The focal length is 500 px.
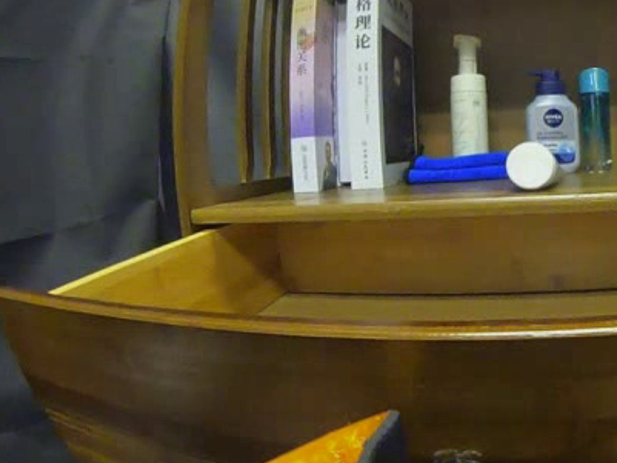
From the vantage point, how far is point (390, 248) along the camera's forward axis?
1.602 ft

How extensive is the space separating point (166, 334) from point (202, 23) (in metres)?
0.367

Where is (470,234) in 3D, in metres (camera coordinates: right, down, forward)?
(0.149, 0.003, 0.451)

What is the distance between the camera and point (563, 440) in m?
0.129

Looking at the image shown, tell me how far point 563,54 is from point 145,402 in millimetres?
666

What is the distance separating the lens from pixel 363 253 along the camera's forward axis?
19.76 inches

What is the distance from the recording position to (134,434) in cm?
21.2

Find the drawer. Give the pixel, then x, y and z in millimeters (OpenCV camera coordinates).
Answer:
(523, 388), at (59, 53, 130)

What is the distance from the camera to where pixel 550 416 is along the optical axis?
12.9cm

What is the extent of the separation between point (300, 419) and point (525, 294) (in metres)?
0.344

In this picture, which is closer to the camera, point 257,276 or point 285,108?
point 257,276

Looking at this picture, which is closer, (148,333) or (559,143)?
(148,333)

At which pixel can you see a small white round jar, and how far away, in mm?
(533, 166), 336 mm

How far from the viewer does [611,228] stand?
39.2 centimetres

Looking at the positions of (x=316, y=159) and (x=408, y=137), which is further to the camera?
(x=408, y=137)

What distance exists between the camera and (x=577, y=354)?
0.122 meters

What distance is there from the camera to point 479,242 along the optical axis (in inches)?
17.69

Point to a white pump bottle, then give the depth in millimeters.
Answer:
(470, 99), 554 millimeters

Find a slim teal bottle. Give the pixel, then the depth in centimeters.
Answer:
(594,119), 49.9 centimeters

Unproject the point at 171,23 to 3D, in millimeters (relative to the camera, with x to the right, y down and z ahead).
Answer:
(-353, -495, 1014)

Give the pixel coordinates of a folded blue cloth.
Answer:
(459, 174)

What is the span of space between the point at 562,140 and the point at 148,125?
80.2 centimetres
